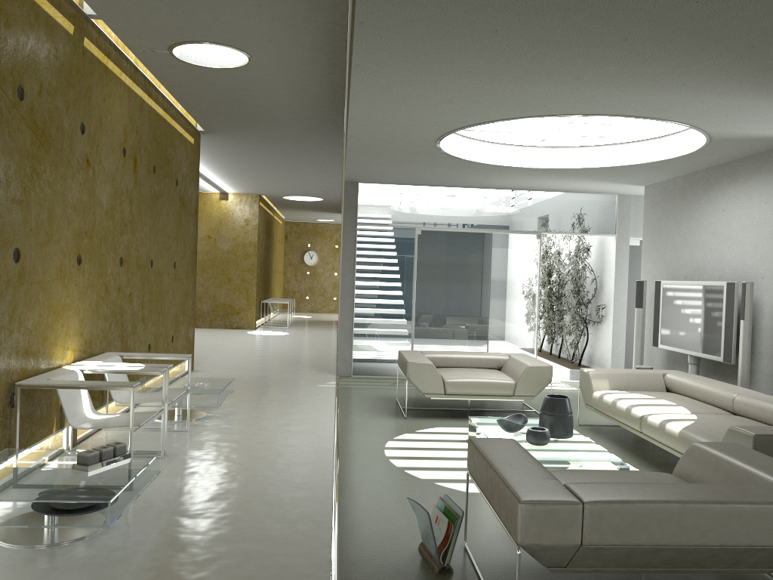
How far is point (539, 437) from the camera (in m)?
4.905
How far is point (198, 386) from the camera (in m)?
6.271
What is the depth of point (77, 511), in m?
3.379
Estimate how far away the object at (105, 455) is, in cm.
374.7
